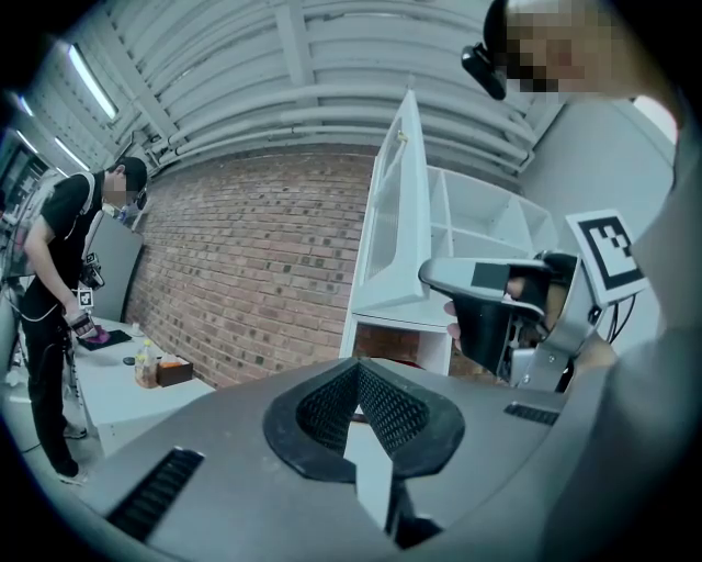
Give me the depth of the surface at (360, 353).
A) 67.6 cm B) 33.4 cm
A
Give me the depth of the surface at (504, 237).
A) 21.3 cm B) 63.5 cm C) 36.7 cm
B
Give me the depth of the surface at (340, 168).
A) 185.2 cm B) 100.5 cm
B
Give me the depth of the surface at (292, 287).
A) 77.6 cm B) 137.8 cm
A
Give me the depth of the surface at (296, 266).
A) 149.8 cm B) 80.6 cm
B
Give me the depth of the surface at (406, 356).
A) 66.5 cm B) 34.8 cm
A
